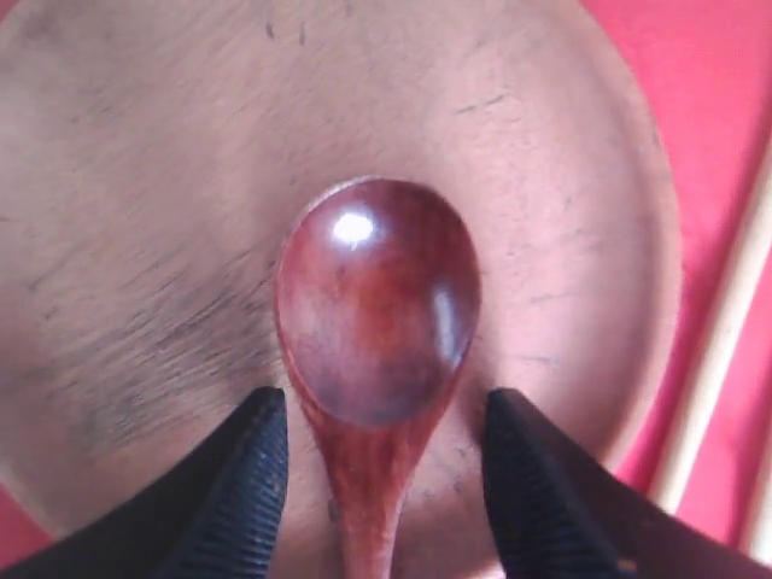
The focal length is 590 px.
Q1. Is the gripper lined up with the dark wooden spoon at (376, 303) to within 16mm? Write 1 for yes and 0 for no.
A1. 0

